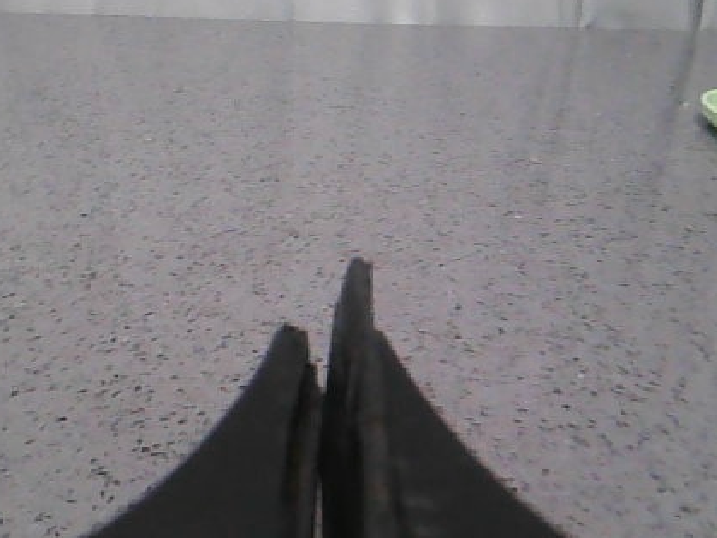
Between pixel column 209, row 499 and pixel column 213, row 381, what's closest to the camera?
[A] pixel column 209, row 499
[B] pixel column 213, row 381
A

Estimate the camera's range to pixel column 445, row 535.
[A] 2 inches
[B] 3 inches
B

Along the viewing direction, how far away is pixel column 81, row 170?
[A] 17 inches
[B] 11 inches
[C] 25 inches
A

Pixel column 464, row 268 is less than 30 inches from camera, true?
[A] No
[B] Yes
B

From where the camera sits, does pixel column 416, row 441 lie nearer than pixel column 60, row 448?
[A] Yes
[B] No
A

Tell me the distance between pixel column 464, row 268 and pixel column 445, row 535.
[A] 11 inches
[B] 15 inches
A

